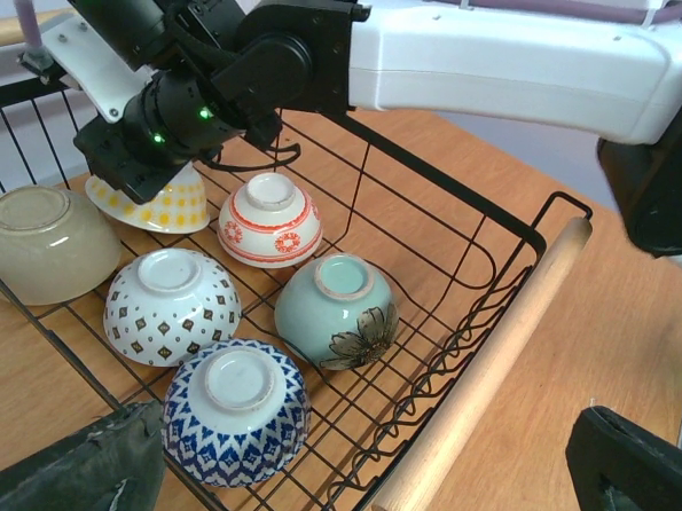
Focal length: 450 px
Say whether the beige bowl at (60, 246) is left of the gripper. Yes
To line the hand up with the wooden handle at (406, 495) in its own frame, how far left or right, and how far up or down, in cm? 1.6 cm to the right / 8.6 cm down
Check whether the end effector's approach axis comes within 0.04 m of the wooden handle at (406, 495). No
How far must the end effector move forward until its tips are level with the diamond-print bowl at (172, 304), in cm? 24.3 cm
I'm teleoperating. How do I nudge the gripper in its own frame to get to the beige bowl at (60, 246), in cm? 26.1 cm to the left / 7.3 cm down / 27.2 cm forward
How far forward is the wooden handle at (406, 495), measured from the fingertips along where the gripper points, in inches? 2.0 in
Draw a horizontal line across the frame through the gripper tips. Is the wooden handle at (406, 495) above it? No
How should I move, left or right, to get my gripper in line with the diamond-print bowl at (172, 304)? Left
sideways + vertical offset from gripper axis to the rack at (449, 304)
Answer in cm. 9.2 cm to the right / 18.3 cm down
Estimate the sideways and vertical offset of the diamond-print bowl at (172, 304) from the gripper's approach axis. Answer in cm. 16.0 cm to the left / 11.1 cm down
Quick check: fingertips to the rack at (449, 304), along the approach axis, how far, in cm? 37.2 cm
